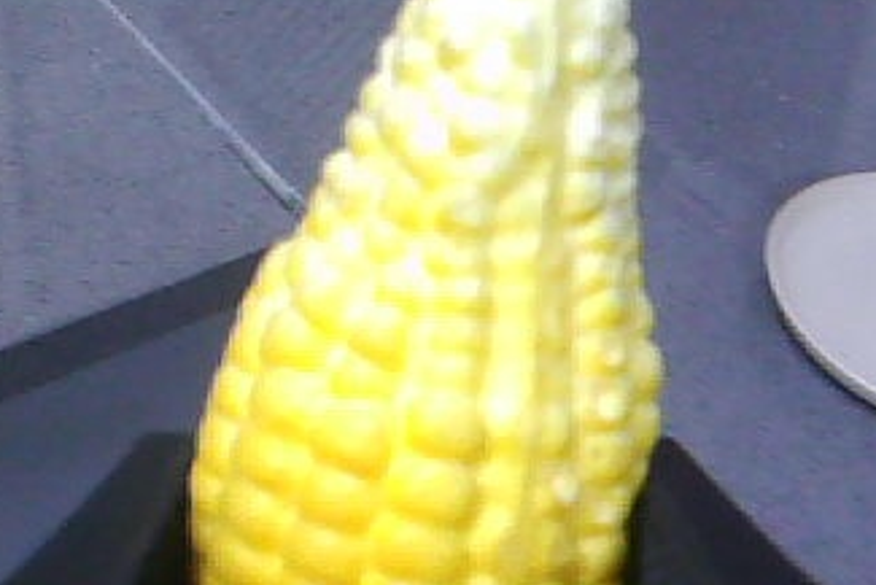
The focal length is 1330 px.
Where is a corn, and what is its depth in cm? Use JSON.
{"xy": [427, 438], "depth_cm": 9.2}
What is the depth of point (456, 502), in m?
0.091
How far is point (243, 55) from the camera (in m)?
0.877
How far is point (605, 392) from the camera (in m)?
0.099
